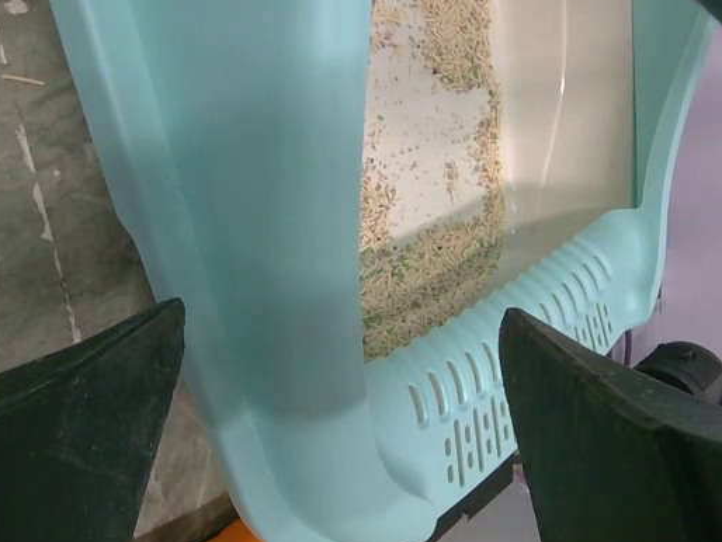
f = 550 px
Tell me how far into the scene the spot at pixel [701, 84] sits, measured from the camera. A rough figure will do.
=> Approx. 58 centimetres.
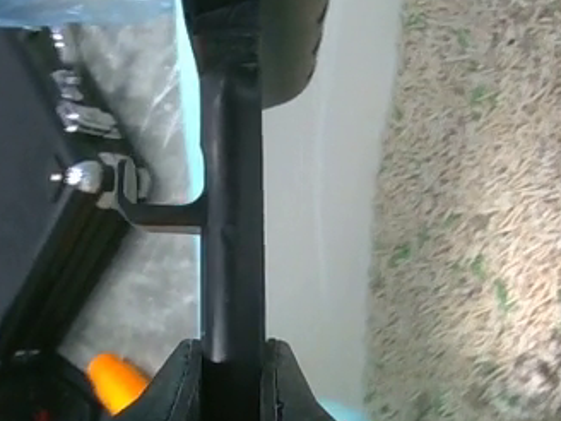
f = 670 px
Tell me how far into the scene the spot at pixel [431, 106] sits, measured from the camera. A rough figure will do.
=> Approx. 33 centimetres.
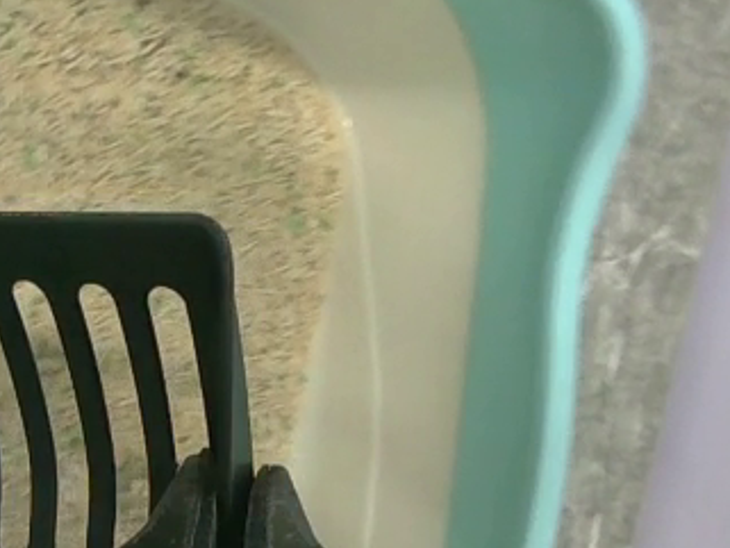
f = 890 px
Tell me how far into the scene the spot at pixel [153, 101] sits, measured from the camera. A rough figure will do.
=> Approx. 34 centimetres.
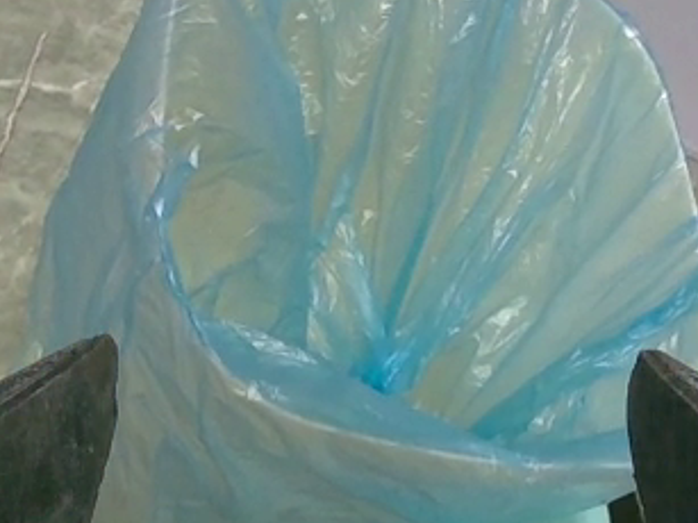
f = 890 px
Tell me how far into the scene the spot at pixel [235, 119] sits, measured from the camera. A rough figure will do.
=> Approx. 29 centimetres.
